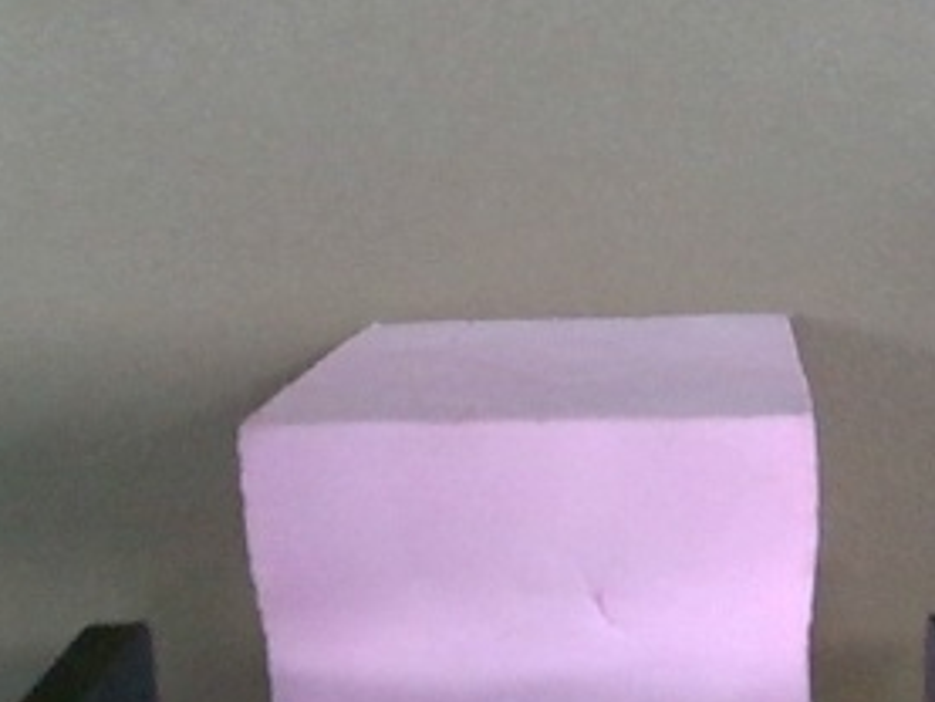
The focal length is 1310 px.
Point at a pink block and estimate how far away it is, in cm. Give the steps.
Pixel: (538, 534)
Opposite edges: (267, 643), (807, 626)
Size in pixels = √((807 − 267)² + (643 − 626)²) = 540 px
True size ≈ 5.9 cm
Distance = focal length × true size / size in pixels = 1310 × 5.9 / 540 = 14.3 cm
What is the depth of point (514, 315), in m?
0.20
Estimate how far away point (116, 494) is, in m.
0.20
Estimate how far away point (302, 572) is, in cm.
14.2
